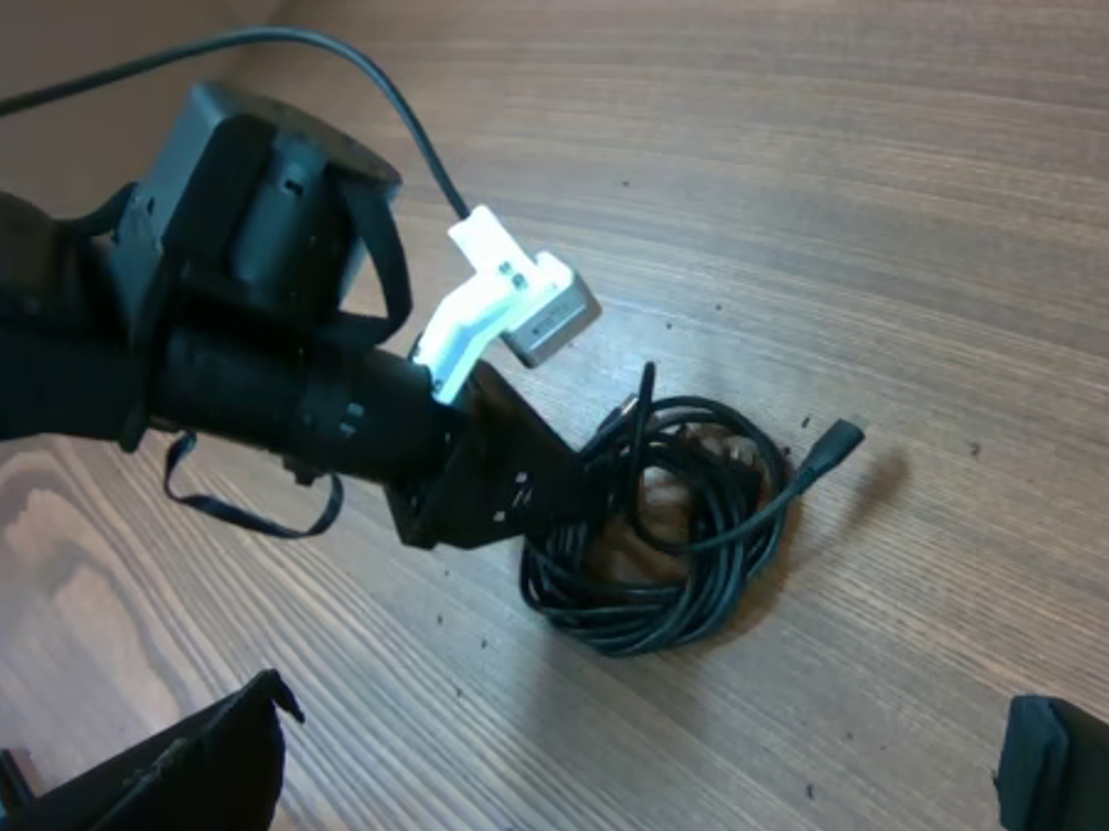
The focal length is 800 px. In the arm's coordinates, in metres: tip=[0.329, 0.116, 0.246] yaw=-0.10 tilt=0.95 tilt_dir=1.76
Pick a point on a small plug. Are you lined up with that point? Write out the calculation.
Small plug: at (829, 443)
Where the gripper would land if lowered straight down: (905, 809)
Error right in the picture ~ -0.011 m
Error up in the picture ~ 0.146 m
Picture right, in the arm's axes = (cos(yaw), sin(yaw)) = (cos(-0.10), sin(-0.10)) = (0.995, -0.100)
Picture up, in the arm's axes = (-sin(yaw), cos(yaw)) = (0.100, 0.995)
Move = error right * picture right + error up * picture up = -0.011 * (0.995, -0.100) + 0.146 * (0.100, 0.995) = (0.004, 0.146) m
Goal = tip + move = (0.329, 0.116) + (0.004, 0.146) = (0.333, 0.262) m
Length of the move = sqrt(0.004**2 + 0.146**2) = 0.146 m
Lined up (within 0.02 m)? 0.146 >= 0.02, so no
